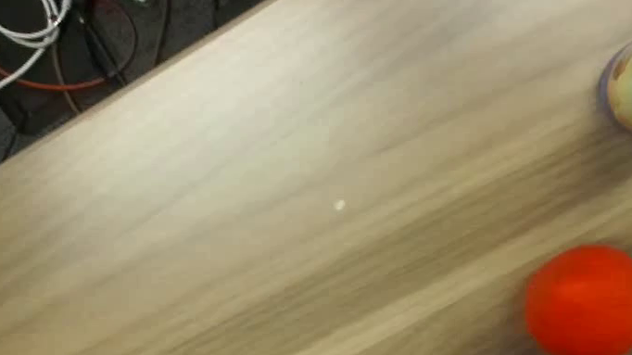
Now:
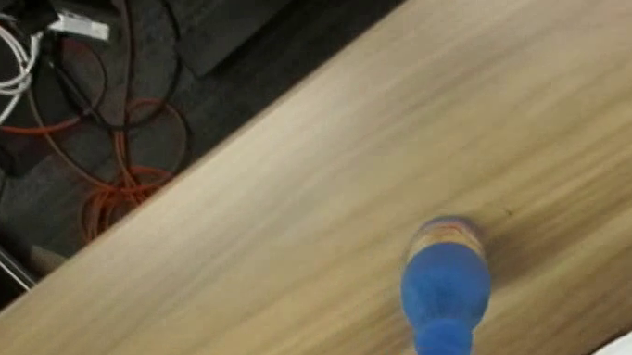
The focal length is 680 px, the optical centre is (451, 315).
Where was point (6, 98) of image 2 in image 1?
[29, 51]
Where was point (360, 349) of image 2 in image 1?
[519, 203]
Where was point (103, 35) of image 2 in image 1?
out of view
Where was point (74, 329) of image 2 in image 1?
[172, 142]
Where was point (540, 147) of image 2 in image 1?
out of view
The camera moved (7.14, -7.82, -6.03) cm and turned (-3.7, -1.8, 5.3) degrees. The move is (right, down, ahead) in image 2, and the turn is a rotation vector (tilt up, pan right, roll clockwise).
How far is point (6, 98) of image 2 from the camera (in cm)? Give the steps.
In image 1: (29, 51)
Lens distortion: small
Without the rotation = (29, 51) rotated by (3.7, 1.8, -5.3) degrees = (23, 45)
Disparity in y = 45 − 98 = -53 px
Pixels from centre = 45 − 315 = -270 px
Depth = (focal length × move down − pixels from centre × move ahead) / disparity = (680 × (-7.82) − (-270) × (-6.03)) / (-53) = (-5317.6 − 1628.1) / (-53) = -6945.7 / (-53) = 131.1 cm
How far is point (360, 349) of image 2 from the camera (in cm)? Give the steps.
In image 1: (519, 203)
Lens distortion: small
Without the rotation = (519, 203) rotated by (3.7, 1.8, -5.3) degrees = (529, 150)
Disparity in y = 150 − 349 = -199 px
Pixels from centre = 150 − 315 = -165 px
Depth = (focal length × move down − pixels from centre × move ahead) / disparity = (680 × (-7.82) − (-165) × (-6.03)) / (-199) = (-5317.6 − 994.95) / (-199) = -6312.55 / (-199) = 31.7 cm
